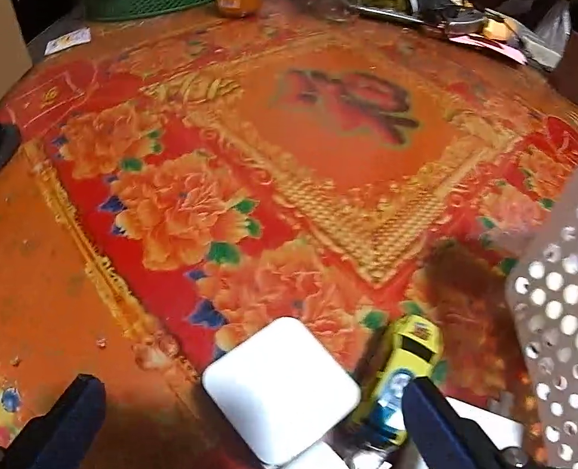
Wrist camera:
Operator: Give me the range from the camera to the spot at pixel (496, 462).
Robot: Roughly 62 mm from the viewpoint.
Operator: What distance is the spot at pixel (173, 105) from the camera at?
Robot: The camera is 289 mm from the spot at pixel (173, 105).
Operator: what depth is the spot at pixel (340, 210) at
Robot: The camera is 230 mm from the spot at pixel (340, 210).
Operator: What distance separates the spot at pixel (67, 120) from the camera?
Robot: 273 mm from the camera.
